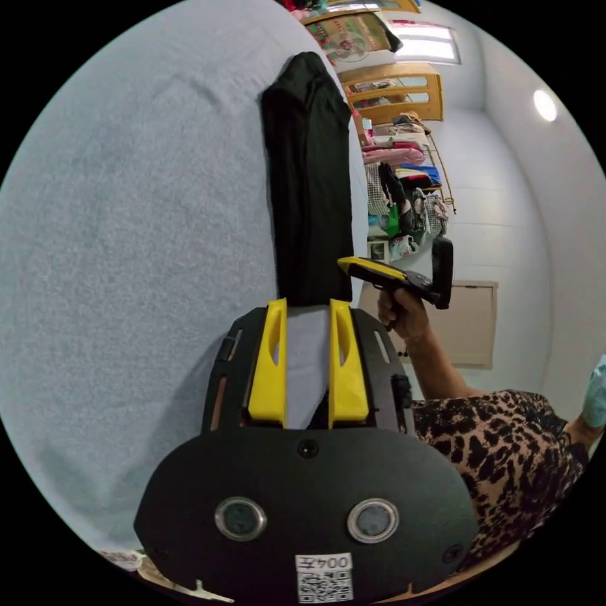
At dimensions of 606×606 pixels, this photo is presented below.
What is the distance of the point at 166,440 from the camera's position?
94 millimetres

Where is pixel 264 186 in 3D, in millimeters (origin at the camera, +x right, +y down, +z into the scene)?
(-43, -131, 181)

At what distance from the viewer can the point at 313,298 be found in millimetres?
239

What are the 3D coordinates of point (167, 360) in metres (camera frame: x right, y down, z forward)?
(-0.094, 0.039, 0.105)

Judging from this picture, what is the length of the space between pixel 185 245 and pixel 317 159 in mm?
229

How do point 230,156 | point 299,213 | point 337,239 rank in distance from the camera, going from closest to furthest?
point 230,156 < point 299,213 < point 337,239

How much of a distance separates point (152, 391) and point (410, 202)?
2157 mm

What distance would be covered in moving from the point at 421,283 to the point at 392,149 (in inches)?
88.34

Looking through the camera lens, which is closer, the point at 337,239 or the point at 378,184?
the point at 337,239

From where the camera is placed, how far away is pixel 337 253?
30.6cm

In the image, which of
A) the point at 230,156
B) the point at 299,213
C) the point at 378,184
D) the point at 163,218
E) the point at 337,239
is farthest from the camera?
the point at 378,184

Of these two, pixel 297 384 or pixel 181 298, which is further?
pixel 297 384

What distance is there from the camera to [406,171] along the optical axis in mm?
1419

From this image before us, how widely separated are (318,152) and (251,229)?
0.18 metres

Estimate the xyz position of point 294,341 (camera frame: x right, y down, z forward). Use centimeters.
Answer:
(-1.1, 5.3, 25.0)

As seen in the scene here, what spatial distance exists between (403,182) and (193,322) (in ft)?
6.98

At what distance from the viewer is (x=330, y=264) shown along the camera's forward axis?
0.28 meters

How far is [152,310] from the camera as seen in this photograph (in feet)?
0.32

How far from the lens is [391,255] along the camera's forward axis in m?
1.82

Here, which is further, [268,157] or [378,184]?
[378,184]

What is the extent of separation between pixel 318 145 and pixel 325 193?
8.2 centimetres

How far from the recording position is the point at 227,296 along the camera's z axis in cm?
15.1

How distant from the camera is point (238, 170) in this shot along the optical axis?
0.480ft
